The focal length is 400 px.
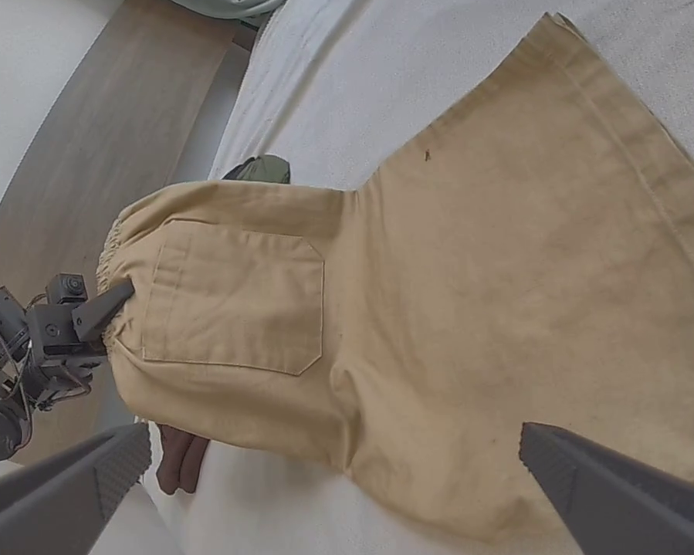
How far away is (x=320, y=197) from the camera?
34.7cm

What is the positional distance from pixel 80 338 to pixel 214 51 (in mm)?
1196

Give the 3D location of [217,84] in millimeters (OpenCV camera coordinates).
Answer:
(-417, -611, 1150)

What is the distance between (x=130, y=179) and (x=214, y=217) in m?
0.821

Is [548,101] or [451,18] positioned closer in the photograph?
[548,101]

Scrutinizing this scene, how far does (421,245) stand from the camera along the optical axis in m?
0.274

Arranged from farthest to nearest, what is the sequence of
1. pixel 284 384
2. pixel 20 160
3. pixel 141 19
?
1. pixel 141 19
2. pixel 20 160
3. pixel 284 384

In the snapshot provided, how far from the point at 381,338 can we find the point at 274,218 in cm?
13.9

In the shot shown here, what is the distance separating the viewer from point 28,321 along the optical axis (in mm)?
275

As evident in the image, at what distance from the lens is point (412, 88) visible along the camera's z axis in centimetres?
34.4

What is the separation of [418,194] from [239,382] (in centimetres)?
18.4

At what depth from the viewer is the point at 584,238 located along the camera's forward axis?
0.180m

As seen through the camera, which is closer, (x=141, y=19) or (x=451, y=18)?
(x=451, y=18)

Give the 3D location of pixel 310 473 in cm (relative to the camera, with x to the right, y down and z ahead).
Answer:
(-2.8, 15.5, 30.3)

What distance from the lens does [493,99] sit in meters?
0.241

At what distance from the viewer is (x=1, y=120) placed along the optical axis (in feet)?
2.647

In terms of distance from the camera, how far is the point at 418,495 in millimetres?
210

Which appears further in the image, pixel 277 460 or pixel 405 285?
pixel 277 460

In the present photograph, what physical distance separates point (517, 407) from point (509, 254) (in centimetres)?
8.3

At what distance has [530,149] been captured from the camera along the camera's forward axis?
219 mm

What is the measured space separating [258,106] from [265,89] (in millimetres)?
46

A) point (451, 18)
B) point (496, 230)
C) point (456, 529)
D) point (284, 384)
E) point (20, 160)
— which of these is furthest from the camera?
point (20, 160)

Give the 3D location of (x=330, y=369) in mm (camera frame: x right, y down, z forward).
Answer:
(-12, 68, 294)
